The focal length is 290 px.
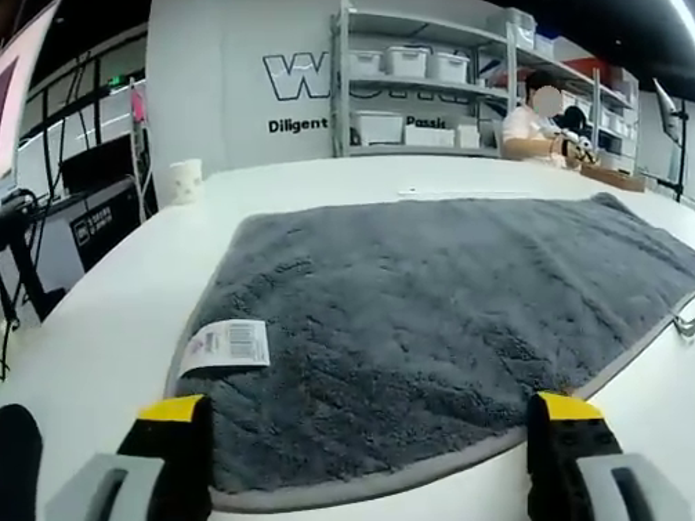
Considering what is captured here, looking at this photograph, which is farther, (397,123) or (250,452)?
(397,123)

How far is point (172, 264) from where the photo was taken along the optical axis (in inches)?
10.37

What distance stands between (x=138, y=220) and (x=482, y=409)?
9.065 feet

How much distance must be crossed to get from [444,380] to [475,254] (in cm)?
15.3

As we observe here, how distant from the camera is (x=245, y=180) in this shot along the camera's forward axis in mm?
712

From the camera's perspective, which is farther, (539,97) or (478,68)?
(478,68)

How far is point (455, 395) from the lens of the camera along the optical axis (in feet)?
0.370

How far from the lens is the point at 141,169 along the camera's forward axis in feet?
6.338

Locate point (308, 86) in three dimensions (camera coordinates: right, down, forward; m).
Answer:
(-0.372, -1.570, 2.287)

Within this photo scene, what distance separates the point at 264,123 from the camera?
233.9 cm

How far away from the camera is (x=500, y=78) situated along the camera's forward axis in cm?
232.8

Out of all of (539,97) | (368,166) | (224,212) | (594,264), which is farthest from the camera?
(539,97)

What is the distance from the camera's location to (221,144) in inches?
87.29

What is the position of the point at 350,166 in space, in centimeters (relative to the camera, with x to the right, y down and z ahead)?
(0.5, -26.4, 79.2)

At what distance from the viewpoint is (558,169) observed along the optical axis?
106.8 cm

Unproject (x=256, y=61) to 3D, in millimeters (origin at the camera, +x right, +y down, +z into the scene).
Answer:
(-835, -1757, 2054)

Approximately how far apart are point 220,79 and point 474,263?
2623mm

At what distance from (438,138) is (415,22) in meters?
1.084

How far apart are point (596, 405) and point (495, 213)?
11.91 inches

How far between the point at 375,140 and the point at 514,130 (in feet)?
3.977

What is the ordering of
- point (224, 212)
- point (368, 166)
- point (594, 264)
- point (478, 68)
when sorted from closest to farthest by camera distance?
1. point (594, 264)
2. point (224, 212)
3. point (368, 166)
4. point (478, 68)

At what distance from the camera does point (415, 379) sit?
0.406ft

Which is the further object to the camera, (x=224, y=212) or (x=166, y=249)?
(x=224, y=212)
